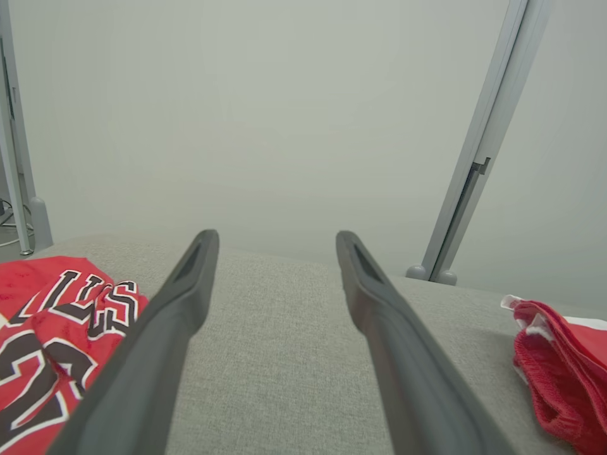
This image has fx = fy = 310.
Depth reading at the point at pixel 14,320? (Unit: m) 0.192
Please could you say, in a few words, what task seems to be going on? Handling or sorting clothes, it seems
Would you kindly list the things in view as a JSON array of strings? ["gripper fingers", "red garment with letters and numbers", "folded red and white fabric", "grey fabric-covered surface", "white panels", "metal panel frames"]
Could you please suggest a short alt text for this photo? Gripper above a table with red clothing
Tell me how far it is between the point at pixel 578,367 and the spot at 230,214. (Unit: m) 0.612
